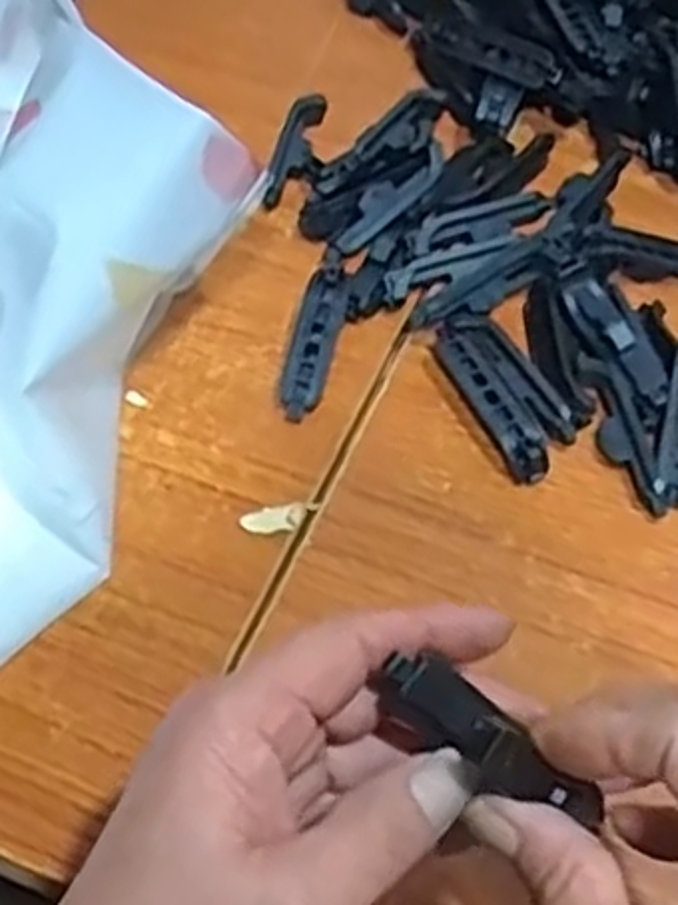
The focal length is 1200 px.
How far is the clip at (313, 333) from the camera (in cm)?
51.0
